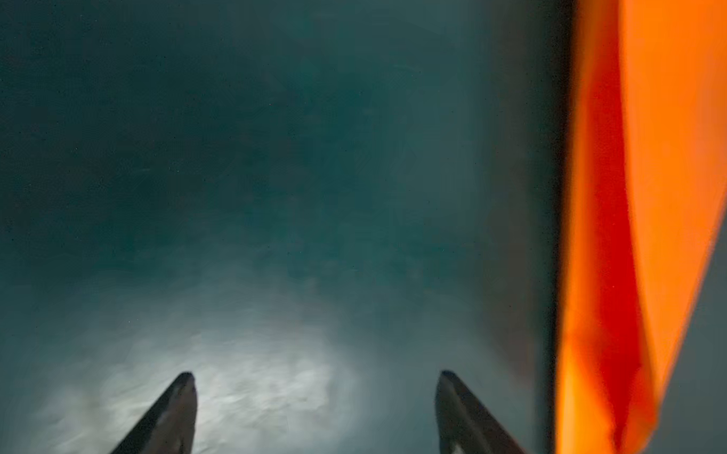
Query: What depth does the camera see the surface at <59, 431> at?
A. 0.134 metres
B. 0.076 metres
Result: A
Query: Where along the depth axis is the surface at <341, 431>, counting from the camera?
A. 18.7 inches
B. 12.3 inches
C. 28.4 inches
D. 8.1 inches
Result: D
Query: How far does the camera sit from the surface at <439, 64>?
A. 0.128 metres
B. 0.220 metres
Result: B
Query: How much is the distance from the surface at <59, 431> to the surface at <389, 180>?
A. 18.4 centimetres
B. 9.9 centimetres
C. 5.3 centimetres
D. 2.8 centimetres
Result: A
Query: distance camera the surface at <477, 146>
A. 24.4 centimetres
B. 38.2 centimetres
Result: A
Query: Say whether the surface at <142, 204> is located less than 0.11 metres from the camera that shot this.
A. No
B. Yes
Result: A
